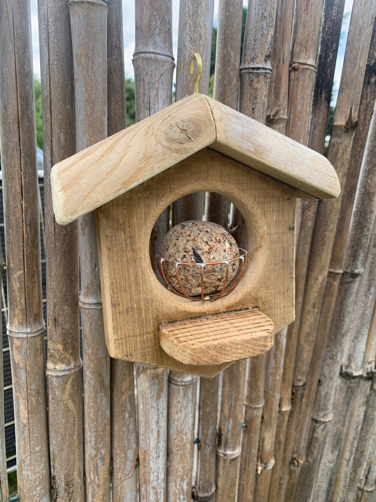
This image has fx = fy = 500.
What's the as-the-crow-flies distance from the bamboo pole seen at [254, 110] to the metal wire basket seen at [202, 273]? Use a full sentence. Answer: Between the bamboo pole seen at [254, 110] and the metal wire basket seen at [202, 273], the distance is 18.6 cm.
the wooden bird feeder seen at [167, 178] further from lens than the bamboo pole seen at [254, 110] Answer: no
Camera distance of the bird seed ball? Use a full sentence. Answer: In camera coordinates, the bird seed ball has a depth of 39.8 cm.
